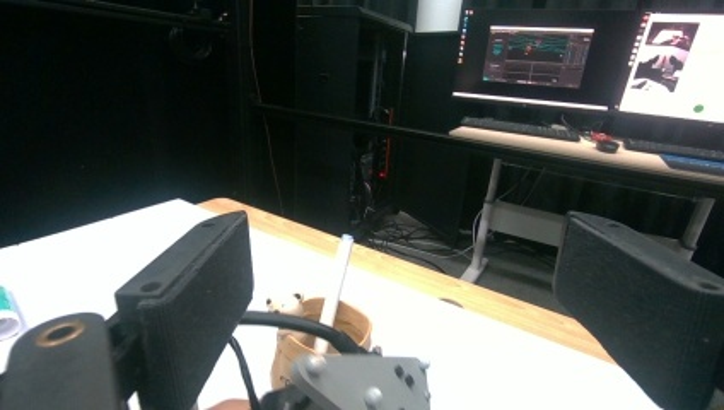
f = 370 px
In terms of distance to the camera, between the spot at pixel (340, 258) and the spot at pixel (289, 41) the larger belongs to the spot at pixel (289, 41).
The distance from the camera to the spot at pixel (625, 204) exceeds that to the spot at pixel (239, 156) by 0.8 ft.
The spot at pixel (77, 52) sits 3.5 ft from the camera.
